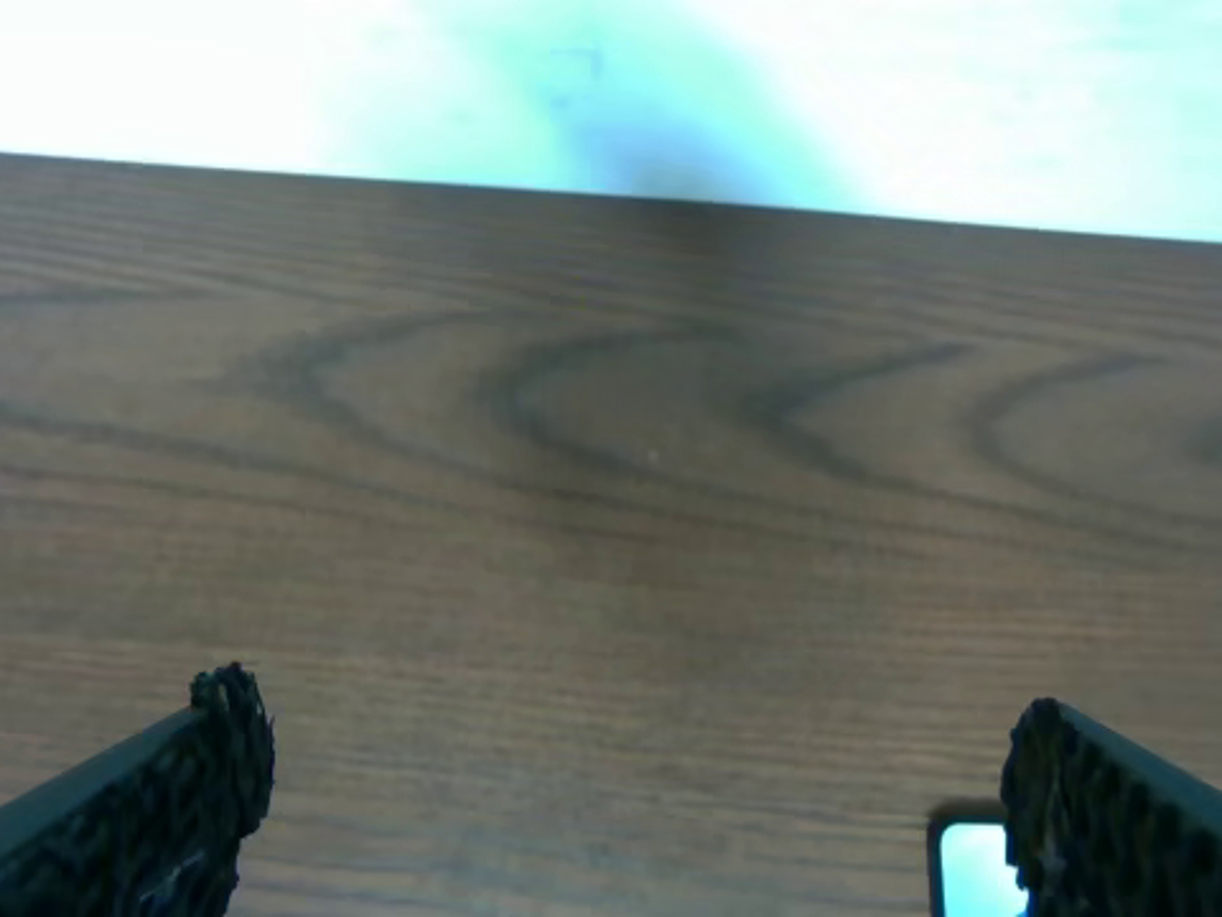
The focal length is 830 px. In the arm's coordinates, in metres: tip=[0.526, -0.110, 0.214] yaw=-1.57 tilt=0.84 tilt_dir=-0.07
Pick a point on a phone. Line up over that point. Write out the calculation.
Phone: pixel (973, 880)
Going straight down, the gripper lands at: (584, 777)
Offset right in the picture ≈ 0.134 m
Offset up in the picture ≈ -0.031 m
Picture right, in the arm's axes = (cos(yaw), sin(yaw)) = (cos(-1.57), sin(-1.57)) = (0.001, -1.000)
Picture up, in the arm's axes = (-sin(yaw), cos(yaw)) = (1.000, 0.001)
Move = offset right × picture right + offset up × picture up = 0.134 × (0.001, -1.000) + (-0.031) × (1.000, 0.001) = (-0.031, -0.134) m
New position = tip + move = (0.526, -0.110) + (-0.031, -0.134) = (0.495, -0.244) m
Distance to move = √((-0.031)² + (-0.134)²) = 0.138 m
Lined up before moving (within 0.02 m)? 0.138 ≥ 0.02, so no
